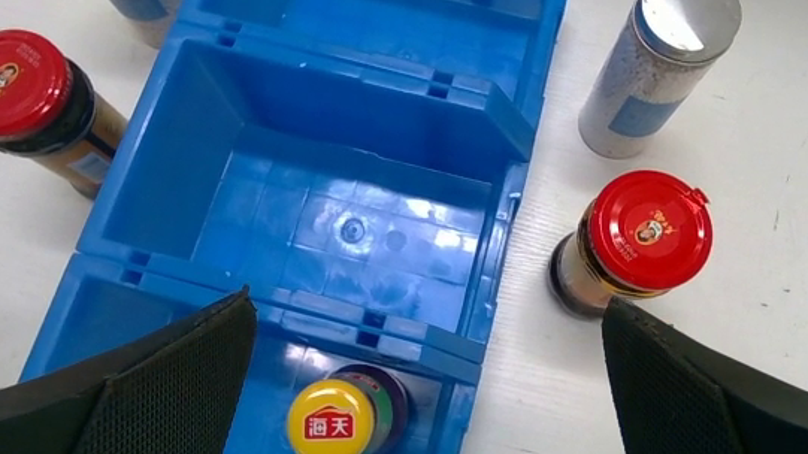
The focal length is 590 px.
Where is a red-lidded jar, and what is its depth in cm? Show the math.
Position in the image: (641, 239)
Edge pixels: (608, 183), (648, 296)
Span in the image = √((648 − 608)² + (296 − 183)²) = 120 px
Real span ≈ 6.3 cm
Distance = focal length × real span ÷ span in the image = 590 × 6.3 ÷ 120 = 31.0 cm
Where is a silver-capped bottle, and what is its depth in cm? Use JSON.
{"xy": [684, 18], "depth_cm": 32.4}
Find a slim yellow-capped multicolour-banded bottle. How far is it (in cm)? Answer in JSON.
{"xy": [347, 418], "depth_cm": 22.4}
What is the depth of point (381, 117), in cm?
39.1
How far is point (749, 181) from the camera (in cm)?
46.2
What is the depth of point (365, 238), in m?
0.439
